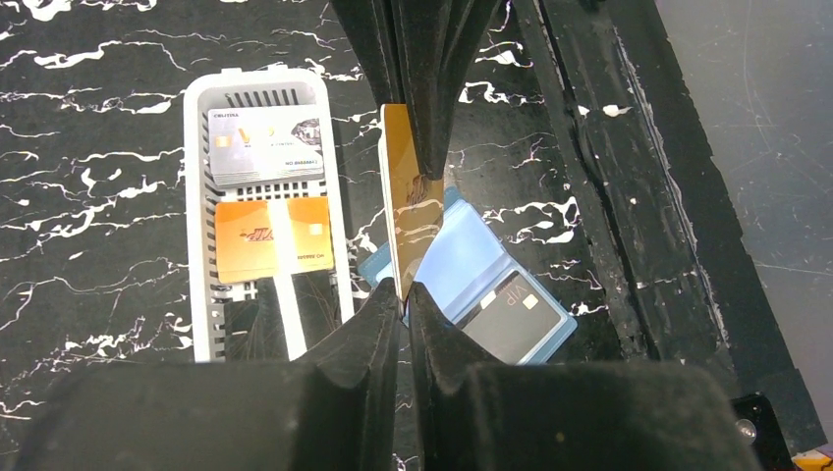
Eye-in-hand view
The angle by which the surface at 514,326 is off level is 4°.
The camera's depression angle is 76°.
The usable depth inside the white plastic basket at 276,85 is 36 millimeters.
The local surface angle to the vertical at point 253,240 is 89°.
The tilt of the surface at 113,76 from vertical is 90°.
